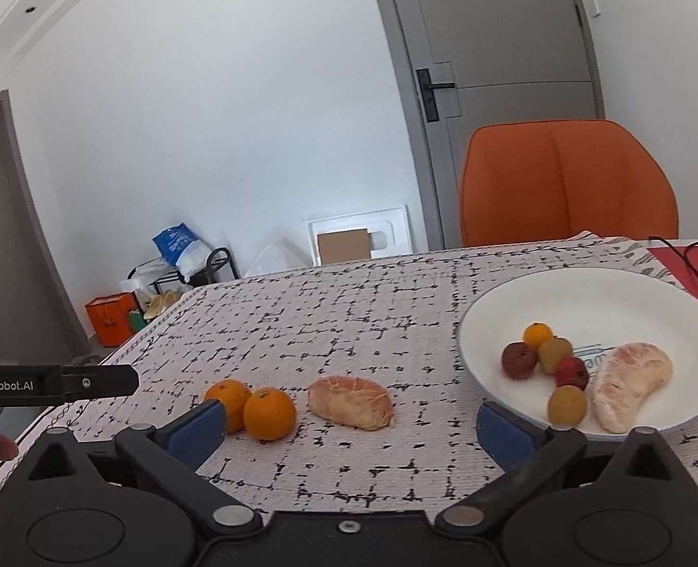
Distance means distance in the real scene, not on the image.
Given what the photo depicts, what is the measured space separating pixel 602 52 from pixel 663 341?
1.58 metres

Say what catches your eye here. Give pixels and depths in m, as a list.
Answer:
- white plate [595, 299]: 0.291 m
- orange chair [567, 183]: 0.700 m

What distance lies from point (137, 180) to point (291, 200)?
0.97 m

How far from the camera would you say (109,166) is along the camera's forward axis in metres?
1.96

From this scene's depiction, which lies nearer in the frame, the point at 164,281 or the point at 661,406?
the point at 661,406

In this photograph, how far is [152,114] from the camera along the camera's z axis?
1796mm

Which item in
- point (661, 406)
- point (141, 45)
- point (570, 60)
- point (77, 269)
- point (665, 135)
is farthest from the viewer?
point (77, 269)

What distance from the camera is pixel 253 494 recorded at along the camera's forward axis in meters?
0.21

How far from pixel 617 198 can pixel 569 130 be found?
17.6cm

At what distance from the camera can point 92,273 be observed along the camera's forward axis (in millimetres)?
2321

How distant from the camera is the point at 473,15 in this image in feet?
4.28

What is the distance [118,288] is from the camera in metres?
2.31

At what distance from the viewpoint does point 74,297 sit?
91.11 inches

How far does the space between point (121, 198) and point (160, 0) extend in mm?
1194

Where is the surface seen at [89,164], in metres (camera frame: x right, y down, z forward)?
(-1.616, -0.773, 1.981)

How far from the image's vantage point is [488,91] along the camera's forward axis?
143.3cm

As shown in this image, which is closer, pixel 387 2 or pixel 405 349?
pixel 405 349

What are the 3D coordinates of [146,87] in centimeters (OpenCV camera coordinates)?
(-109.1, -108.4, 173.3)
